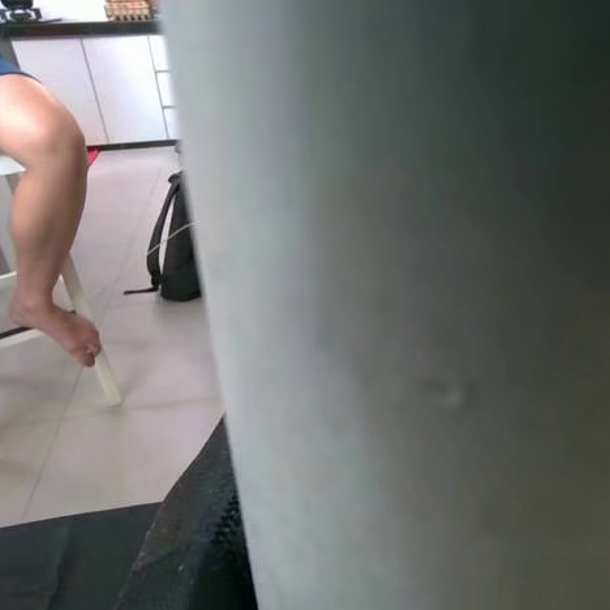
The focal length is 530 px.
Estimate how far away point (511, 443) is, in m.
0.051
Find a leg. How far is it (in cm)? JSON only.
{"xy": [14, 116], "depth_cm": 84.3}
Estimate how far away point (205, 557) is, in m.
0.062
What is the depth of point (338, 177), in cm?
4.6
